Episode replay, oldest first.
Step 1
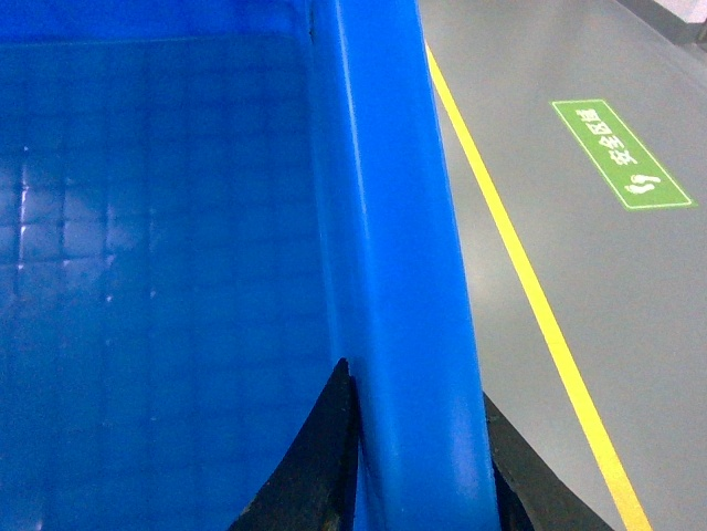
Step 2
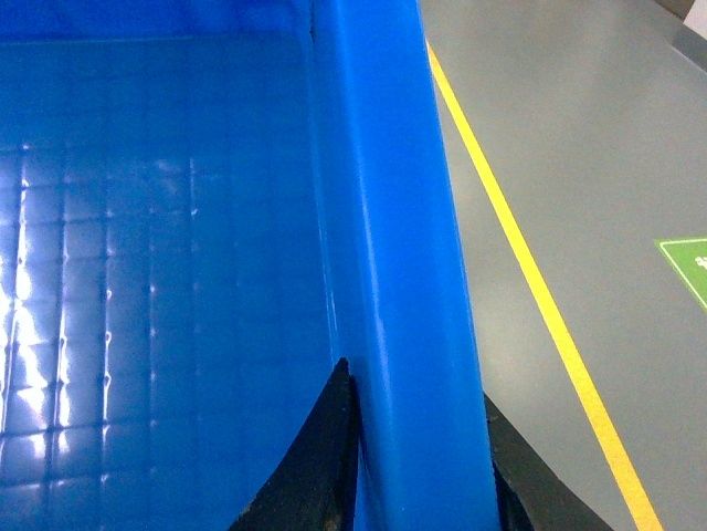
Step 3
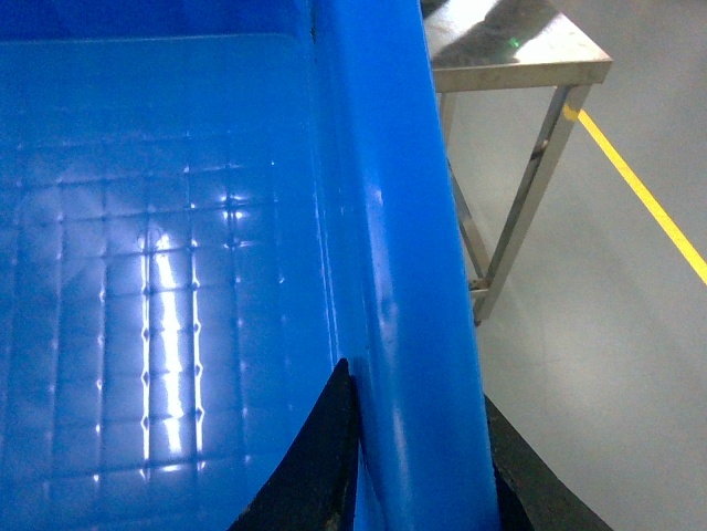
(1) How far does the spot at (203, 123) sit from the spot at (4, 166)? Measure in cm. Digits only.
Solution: 10.4
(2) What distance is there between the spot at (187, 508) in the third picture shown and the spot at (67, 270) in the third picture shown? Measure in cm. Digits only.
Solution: 12.9
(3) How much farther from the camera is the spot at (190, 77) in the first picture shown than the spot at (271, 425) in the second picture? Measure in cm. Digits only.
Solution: 3.5
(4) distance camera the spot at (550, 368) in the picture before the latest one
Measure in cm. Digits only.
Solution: 116.5
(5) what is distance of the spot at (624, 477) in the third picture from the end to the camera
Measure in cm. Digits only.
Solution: 106.7
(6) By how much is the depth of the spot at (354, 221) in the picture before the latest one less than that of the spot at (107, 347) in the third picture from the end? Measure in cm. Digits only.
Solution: 13.7
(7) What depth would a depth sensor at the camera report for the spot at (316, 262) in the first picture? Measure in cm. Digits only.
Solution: 22.7
